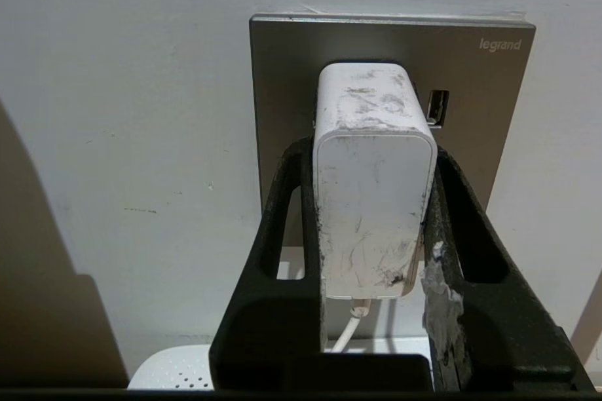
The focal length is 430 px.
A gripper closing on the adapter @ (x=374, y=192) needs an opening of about 30 mm.
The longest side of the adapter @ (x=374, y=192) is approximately 70 mm.
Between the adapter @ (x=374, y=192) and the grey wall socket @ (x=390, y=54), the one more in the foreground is the adapter.
